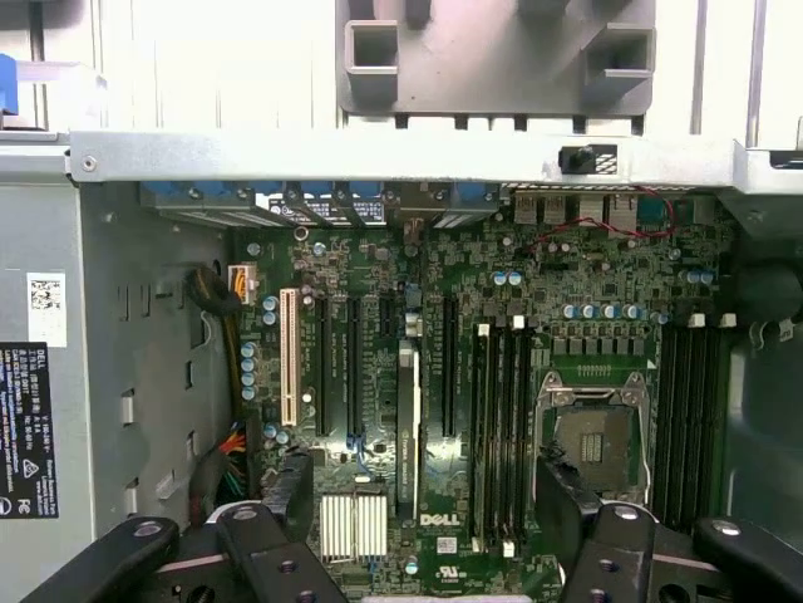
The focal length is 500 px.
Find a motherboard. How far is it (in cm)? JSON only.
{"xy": [419, 354], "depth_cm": 25.5}
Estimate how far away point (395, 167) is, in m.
0.164
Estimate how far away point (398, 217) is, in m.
0.244
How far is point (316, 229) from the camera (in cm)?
31.3
